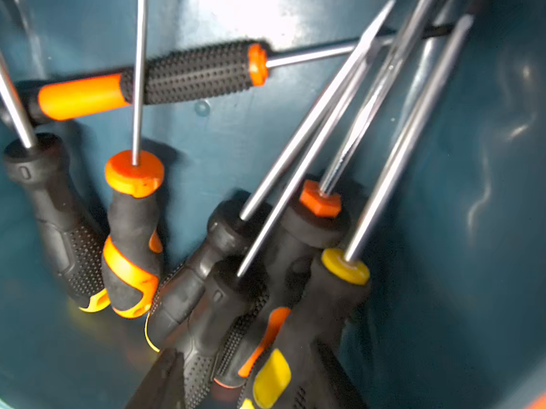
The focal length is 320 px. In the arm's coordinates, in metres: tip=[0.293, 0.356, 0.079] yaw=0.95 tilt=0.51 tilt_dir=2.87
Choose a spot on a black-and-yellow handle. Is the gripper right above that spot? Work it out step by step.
Black-and-yellow handle: pixel (290, 359)
Going straight down, the gripper lands at: (258, 330)
Error right in the image ≈ 0.014 m
Error up in the image ≈ 0.000 m
Image right, in the arm's axes = (cos(yaw), sin(yaw)) = (cos(0.95), sin(0.95)) = (0.582, 0.813)
Image up, in the arm's axes = (-sin(yaw), cos(yaw)) = (-0.813, 0.582)
Move = error right × image right + error up × image up = 0.014 × (0.582, 0.813) + 0.000 × (-0.813, 0.582) = (0.008, 0.011) m
Target = tip + move = (0.293, 0.356) + (0.008, 0.011) = (0.301, 0.367) m
Length of the move = √(0.008² + 0.011²) = 0.014 m
Lined up (within 0.02 m)? 0.014 < 0.02, so yes
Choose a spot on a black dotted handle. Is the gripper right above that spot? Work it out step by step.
Black dotted handle: pixel (207, 359)
Going straight down, the gripper lands at: (258, 330)
Error right in the image ≈ -0.018 m
Error up in the image ≈ -0.008 m
Image right, in the arm's axes = (cos(yaw), sin(yaw)) = (cos(0.95), sin(0.95)) = (0.582, 0.813)
Image up, in the arm's axes = (-sin(yaw), cos(yaw)) = (-0.813, 0.582)
Move = error right × image right + error up × image up = -0.018 × (0.582, 0.813) + (-0.008) × (-0.813, 0.582) = (-0.004, -0.019) m
Target = tip + move = (0.293, 0.356) + (-0.004, -0.019) = (0.289, 0.337) m
Length of the move = √((-0.004)² + (-0.019)²) = 0.019 m
Lined up (within 0.02 m)? 0.019 < 0.02, so yes
